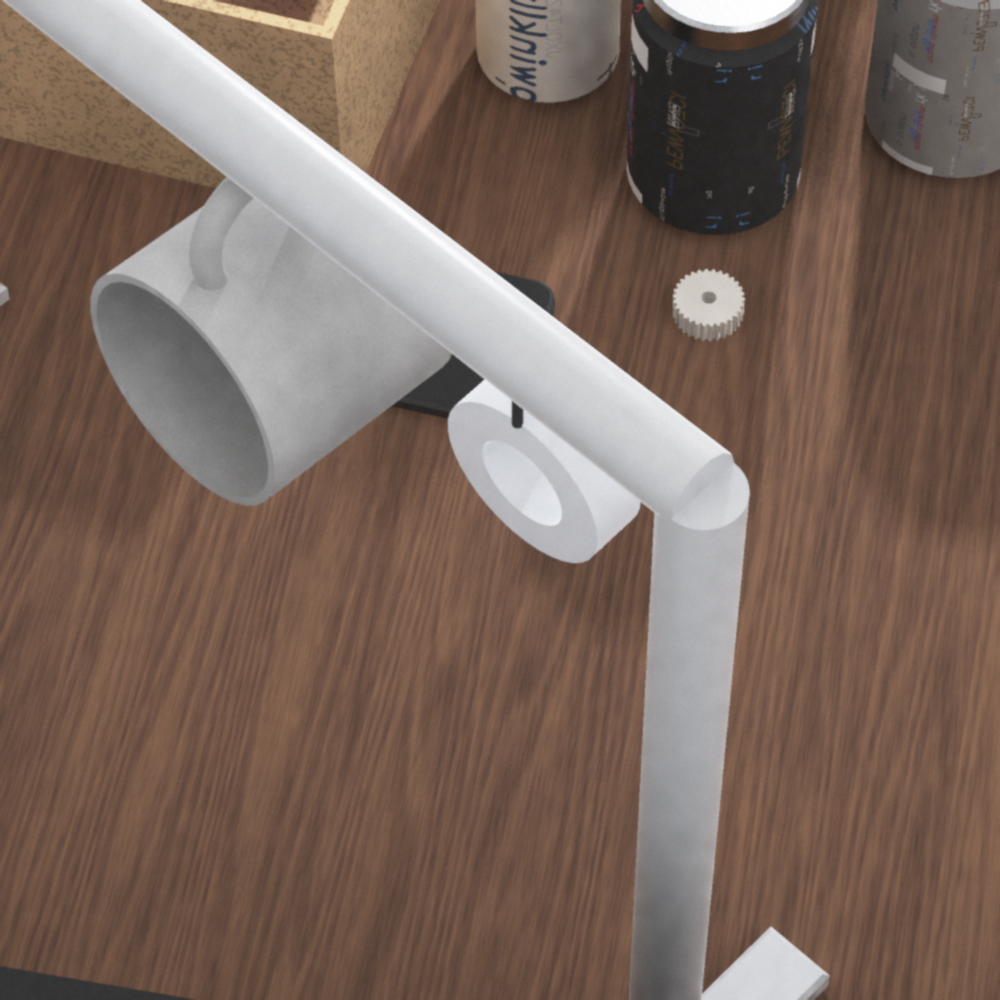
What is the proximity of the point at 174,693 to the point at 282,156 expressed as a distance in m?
0.436

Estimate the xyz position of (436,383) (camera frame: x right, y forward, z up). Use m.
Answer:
(-0.027, 1.416, 0.050)

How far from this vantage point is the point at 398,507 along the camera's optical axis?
139.1 cm

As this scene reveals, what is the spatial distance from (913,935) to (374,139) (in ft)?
1.470

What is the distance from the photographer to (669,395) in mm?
1422

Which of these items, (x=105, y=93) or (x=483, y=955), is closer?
(x=483, y=955)

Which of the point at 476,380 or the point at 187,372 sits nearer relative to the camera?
the point at 187,372

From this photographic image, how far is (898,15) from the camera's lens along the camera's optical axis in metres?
1.417

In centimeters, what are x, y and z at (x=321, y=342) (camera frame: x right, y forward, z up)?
(-5.4, 100.8, 4.8)

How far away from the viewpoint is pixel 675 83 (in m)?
1.387

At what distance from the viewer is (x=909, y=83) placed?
1.441 m

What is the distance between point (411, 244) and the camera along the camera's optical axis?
93.1 centimetres

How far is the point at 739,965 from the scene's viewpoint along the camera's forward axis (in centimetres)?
126.0

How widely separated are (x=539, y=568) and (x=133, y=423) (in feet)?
0.618

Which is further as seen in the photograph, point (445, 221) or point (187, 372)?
point (445, 221)

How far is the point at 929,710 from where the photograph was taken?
133.4 centimetres

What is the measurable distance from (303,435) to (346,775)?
33.2 centimetres
